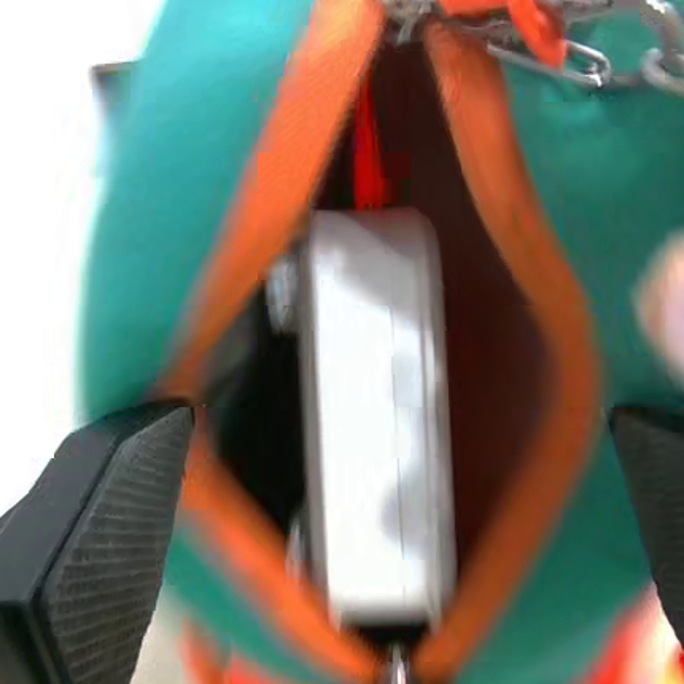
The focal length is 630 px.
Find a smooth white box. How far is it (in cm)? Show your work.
Pixel: (376, 430)
Edges: (367, 213), (384, 625)
Size in the image = sqrt((384 - 367)^2 + (625 - 213)^2) = 412 px
Physical size: about 7.4 cm
Distance from the camera = focal length * physical size / size in the image = 630 * 7.4 / 412 = 11.3 cm
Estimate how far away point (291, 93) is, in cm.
8.6
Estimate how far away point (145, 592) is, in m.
0.083
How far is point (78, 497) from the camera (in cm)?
6.6
